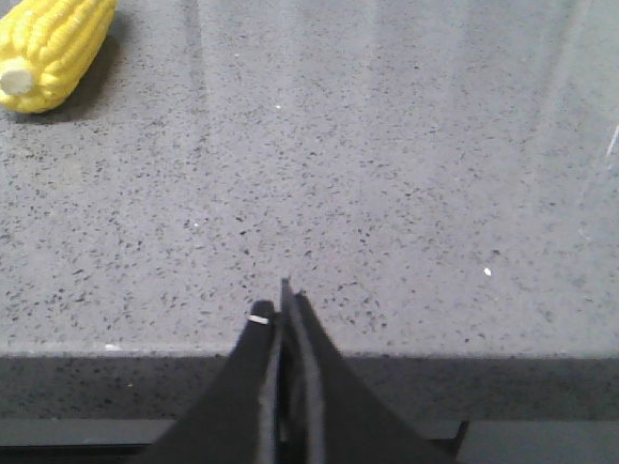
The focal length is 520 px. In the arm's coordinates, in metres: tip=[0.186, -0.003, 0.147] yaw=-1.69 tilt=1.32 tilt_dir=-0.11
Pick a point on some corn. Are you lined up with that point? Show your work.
Corn: at (35, 55)
Where the gripper would land if lowered straight down: (292, 447)
Offset right in the picture ≈ -0.121 m
Offset up in the picture ≈ 0.176 m
Picture right, in the arm's axes = (cos(yaw), sin(yaw)) = (cos(-1.69), sin(-1.69)) = (-0.119, -0.993)
Picture up, in the arm's axes = (-sin(yaw), cos(yaw)) = (0.993, -0.119)
Move = offset right · picture right + offset up · picture up = -0.121 · (-0.119, -0.993) + 0.176 · (0.993, -0.119) = (0.189, 0.099) m
Target = tip + move = (0.186, -0.003) + (0.189, 0.099) = (0.375, 0.096) m
Length of the move = √(0.189² + 0.099²) = 0.213 m
Lined up (within 0.02 m)? 0.213 ≥ 0.02, so no
